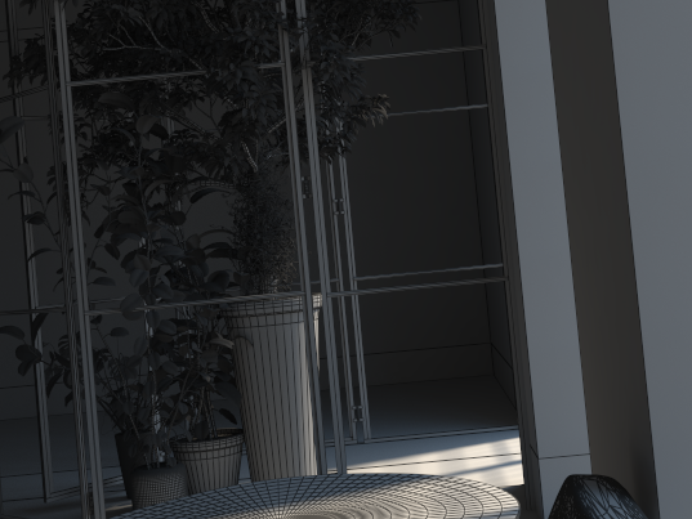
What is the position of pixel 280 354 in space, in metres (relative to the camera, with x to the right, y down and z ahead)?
(-0.35, 0.52, 6.30)

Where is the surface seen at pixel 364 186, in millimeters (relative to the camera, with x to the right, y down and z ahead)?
(183, -735, 11389)

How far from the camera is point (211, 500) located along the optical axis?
4654mm

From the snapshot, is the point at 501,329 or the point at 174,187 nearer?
the point at 174,187

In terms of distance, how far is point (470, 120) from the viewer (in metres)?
11.1

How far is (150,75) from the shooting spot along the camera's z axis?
5.59 m

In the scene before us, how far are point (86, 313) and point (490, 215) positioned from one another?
4.77 meters

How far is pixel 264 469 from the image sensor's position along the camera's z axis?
6366mm

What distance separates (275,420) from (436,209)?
5.37 metres

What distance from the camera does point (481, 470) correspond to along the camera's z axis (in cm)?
658

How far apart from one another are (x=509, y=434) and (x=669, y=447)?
212 inches

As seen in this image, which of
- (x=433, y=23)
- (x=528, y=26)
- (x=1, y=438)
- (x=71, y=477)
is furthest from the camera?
(x=433, y=23)

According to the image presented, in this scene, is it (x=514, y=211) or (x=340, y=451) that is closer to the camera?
(x=514, y=211)

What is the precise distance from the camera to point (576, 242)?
10.6 feet

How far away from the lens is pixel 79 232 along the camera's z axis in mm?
5626

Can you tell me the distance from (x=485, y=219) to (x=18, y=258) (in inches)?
185

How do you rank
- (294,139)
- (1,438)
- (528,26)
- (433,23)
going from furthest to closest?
1. (433,23)
2. (1,438)
3. (294,139)
4. (528,26)

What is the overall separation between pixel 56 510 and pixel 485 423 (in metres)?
3.11

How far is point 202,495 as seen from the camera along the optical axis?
477 cm

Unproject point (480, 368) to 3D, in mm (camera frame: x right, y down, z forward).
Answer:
(1332, 1083, 11332)

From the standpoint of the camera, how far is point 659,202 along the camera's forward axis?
240 cm

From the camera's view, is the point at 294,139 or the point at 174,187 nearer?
the point at 294,139

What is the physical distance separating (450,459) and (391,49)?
5456 mm
